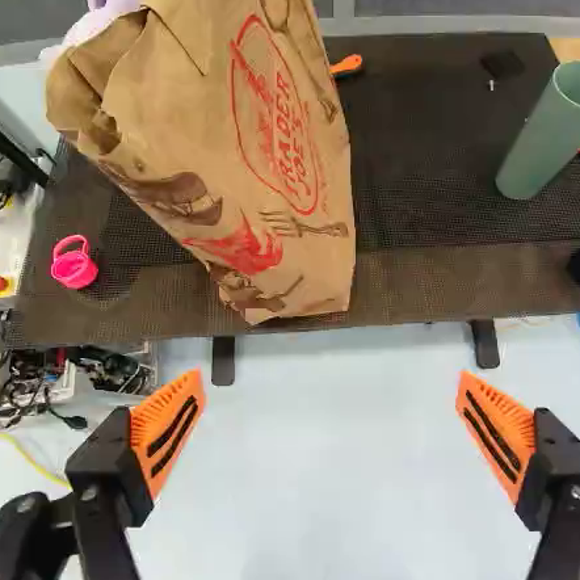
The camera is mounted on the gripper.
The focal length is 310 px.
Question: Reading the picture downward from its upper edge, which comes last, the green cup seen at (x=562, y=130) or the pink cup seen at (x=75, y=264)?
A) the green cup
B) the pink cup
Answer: B

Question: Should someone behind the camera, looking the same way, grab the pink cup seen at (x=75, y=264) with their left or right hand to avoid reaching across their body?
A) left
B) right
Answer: A

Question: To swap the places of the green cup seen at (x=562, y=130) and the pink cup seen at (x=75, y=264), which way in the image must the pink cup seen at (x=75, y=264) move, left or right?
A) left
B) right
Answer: B

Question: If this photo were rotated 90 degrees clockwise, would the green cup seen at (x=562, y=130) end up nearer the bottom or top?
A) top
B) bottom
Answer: B

